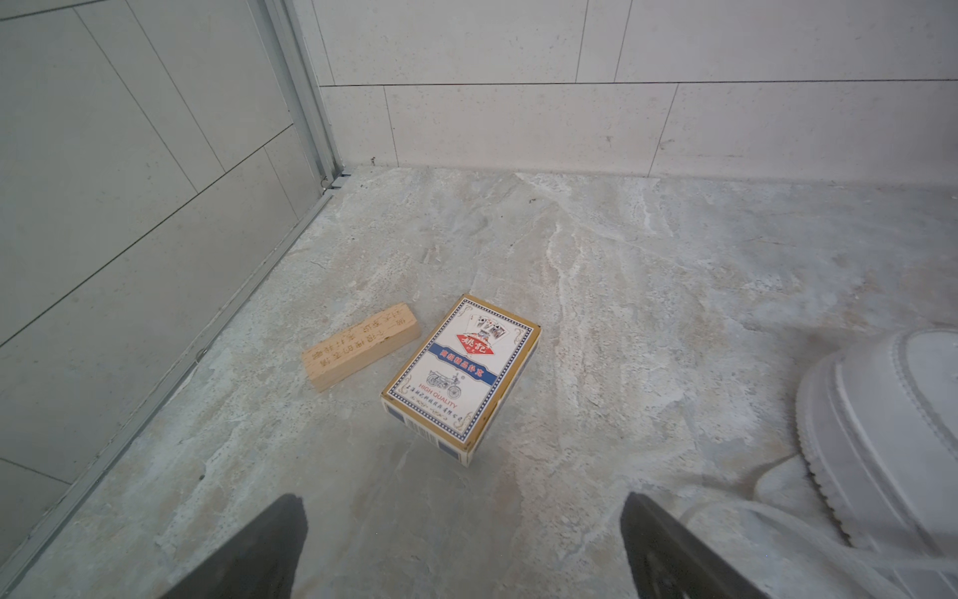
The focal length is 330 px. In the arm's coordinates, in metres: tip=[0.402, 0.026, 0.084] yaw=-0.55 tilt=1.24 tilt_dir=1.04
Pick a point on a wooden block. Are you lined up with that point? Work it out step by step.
Wooden block: at (360, 344)
Spot straight below the gripper: (476, 560)
Gap right in the picture ≈ -0.072 m
Gap up in the picture ≈ 0.110 m
Picture right, in the arm's axes = (cos(yaw), sin(yaw)) = (cos(-0.55), sin(-0.55)) = (0.853, -0.523)
Picture up, in the arm's axes = (-sin(yaw), cos(yaw)) = (0.523, 0.853)
Move = gap right · picture right + gap up · picture up = -0.072 · (0.853, -0.523) + 0.110 · (0.523, 0.853) = (-0.004, 0.131) m
New position = tip + move = (0.402, 0.026) + (-0.004, 0.131) = (0.398, 0.157) m
Length of the move = √((-0.004)² + 0.131²) = 0.131 m
Lined up (within 0.02 m)? 0.131 ≥ 0.02, so no
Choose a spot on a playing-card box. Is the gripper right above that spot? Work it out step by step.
Playing-card box: at (461, 379)
Spot straight below the gripper: (476, 560)
Gap right in the picture ≈ -0.006 m
Gap up in the picture ≈ 0.078 m
Picture right, in the arm's axes = (cos(yaw), sin(yaw)) = (cos(-0.55), sin(-0.55)) = (0.853, -0.523)
Picture up, in the arm's axes = (-sin(yaw), cos(yaw)) = (0.523, 0.853)
Move = gap right · picture right + gap up · picture up = -0.006 · (0.853, -0.523) + 0.078 · (0.523, 0.853) = (0.036, 0.070) m
New position = tip + move = (0.402, 0.026) + (0.036, 0.070) = (0.438, 0.096) m
Length of the move = √(0.036² + 0.070²) = 0.079 m
Lined up (within 0.02 m)? 0.079 ≥ 0.02, so no
